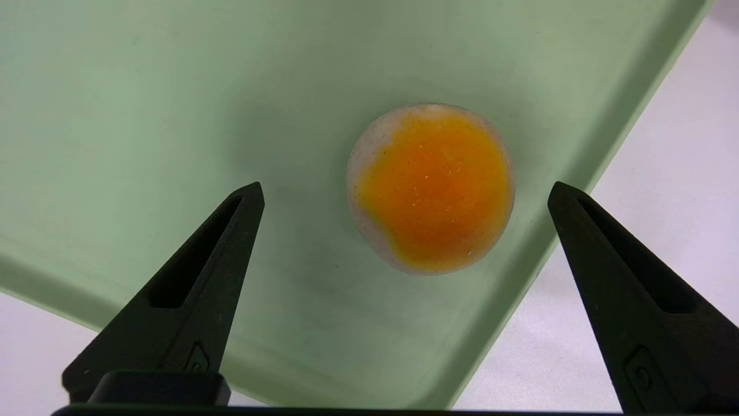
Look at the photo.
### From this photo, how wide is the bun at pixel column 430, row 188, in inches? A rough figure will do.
Approximately 2 in.

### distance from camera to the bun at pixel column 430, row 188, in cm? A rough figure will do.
The bun at pixel column 430, row 188 sits about 12 cm away.

